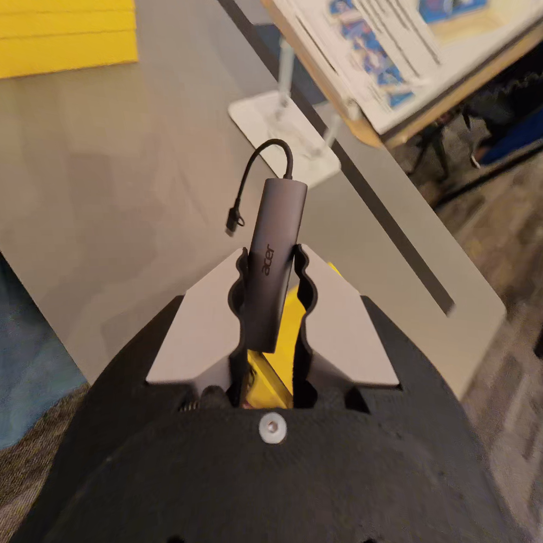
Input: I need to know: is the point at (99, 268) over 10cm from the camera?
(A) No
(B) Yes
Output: (B) Yes
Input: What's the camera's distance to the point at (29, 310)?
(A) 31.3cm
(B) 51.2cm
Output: (A) 31.3cm
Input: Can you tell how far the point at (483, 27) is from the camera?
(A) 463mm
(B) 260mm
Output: (B) 260mm
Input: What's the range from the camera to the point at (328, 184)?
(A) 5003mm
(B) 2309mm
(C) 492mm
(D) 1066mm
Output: (C) 492mm
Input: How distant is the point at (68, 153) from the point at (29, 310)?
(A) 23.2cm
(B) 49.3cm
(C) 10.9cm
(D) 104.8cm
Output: (A) 23.2cm
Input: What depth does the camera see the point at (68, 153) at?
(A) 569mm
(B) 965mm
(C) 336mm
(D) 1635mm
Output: (C) 336mm
